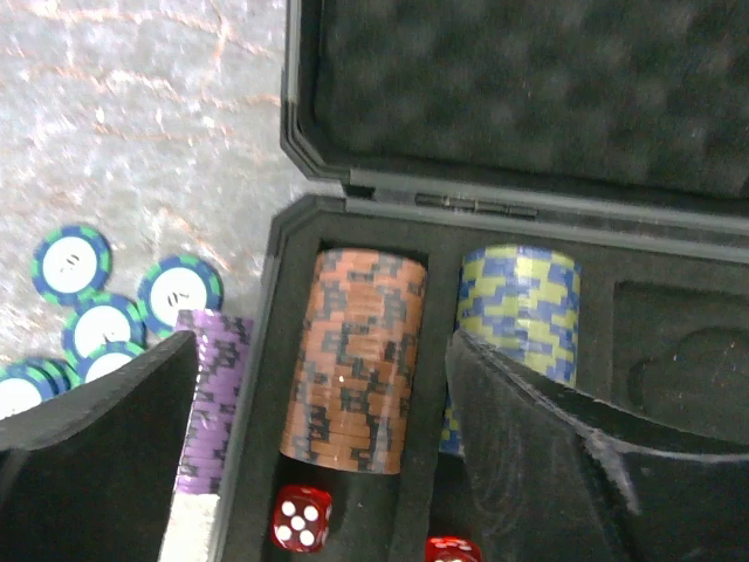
How far are the pincers' tips from the case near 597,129? Reply in plain English.
Answer: Around 124 millimetres to the case.
How far are the pincers' tips from the red die near 300,520? Reply in plain English.
Answer: Around 64 millimetres to the red die near 300,520.
